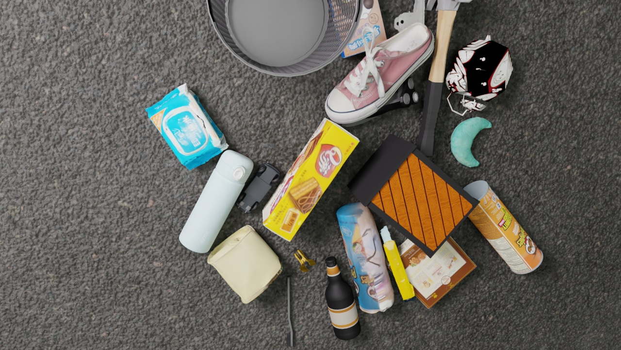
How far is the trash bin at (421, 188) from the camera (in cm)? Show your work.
Edges: (369, 157), (454, 230)
Actual size across the line of sight ~ 21.8 cm
Apparent size = sqrt((454 - 369)**2 + (230 - 157)**2) = 112 px
Focal length ~ 450 px
Distance = focal length * actual size / apparent size = 450 * 21.8 / 112 = 87.6 cm
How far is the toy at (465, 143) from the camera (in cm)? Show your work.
Edges: (479, 116), (464, 165)
Actual size across the line of sight ~ 10.6 cm
Apparent size = sqrt((479 - 464)**2 + (165 - 116)**2) = 51 px
Distance = focal length * actual size / apparent size = 450 * 10.6 / 51 = 93.5 cm
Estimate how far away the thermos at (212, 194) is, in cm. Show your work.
Edges: (241, 154), (190, 250)
Actual size across the line of sight ~ 21.1 cm
Apparent size = sqrt((241 - 190)**2 + (250 - 154)**2) = 109 px
Distance = focal length * actual size / apparent size = 450 * 21.1 / 109 = 87.1 cm
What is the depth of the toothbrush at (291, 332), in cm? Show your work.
Edges: (289, 276), (289, 346)
Actual size across the line of sight ~ 15.2 cm
Apparent size = 346 - 276 = 70 px
Distance = focal length * actual size / apparent size = 450 * 15.2 / 70 = 97.7 cm
